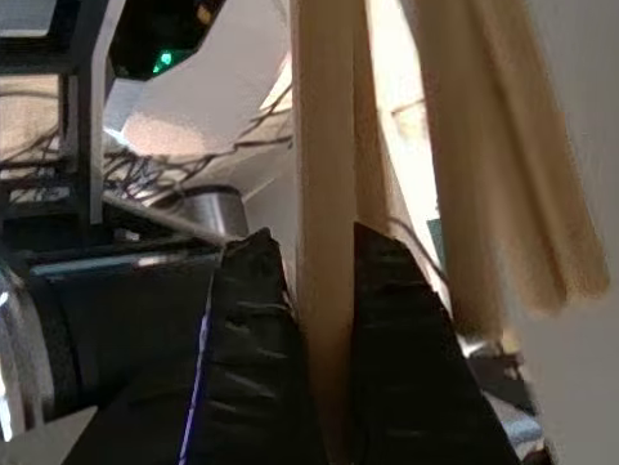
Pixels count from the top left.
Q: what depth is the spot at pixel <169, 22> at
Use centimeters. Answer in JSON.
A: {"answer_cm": 81.5}
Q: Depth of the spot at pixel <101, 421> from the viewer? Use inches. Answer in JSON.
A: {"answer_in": 15.4}
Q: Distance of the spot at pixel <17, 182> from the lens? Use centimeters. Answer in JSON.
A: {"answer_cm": 76.7}
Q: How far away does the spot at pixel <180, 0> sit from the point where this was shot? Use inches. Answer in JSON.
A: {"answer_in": 31.7}
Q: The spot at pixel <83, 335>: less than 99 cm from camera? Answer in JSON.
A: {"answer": true}
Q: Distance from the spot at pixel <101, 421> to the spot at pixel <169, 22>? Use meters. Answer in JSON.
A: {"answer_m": 0.516}
